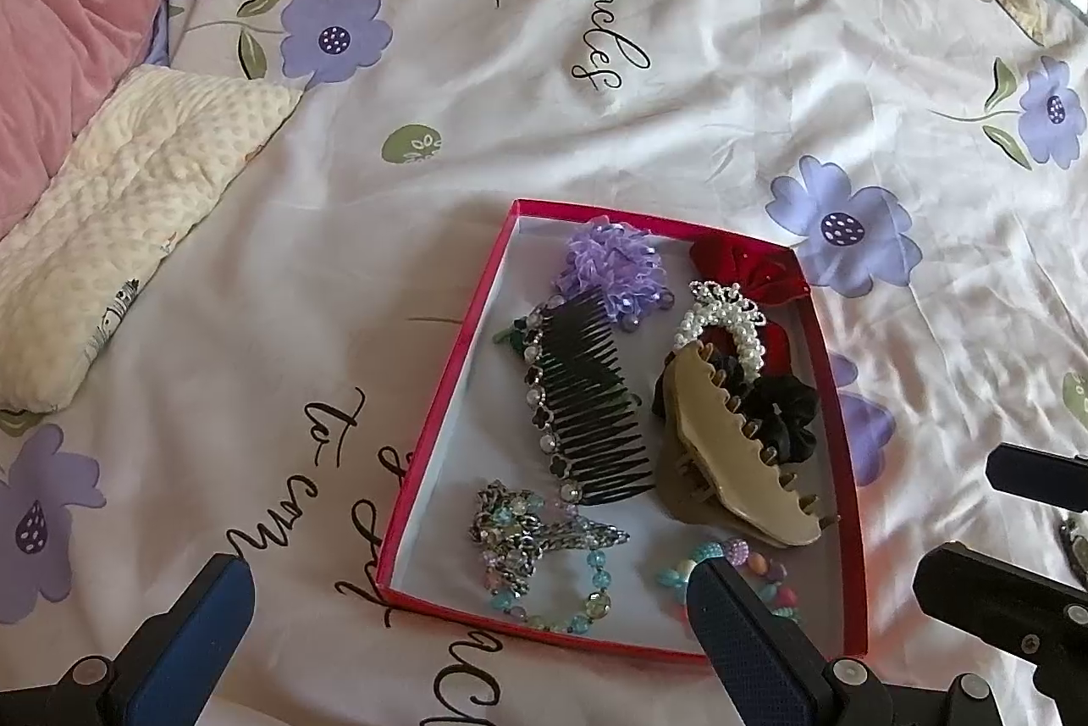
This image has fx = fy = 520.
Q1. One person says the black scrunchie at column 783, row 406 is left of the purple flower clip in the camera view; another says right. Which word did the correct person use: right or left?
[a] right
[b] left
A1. [a]

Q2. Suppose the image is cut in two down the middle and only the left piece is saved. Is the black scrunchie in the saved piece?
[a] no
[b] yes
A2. [a]

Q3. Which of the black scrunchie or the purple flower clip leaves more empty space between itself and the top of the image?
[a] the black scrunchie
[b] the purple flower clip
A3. [a]

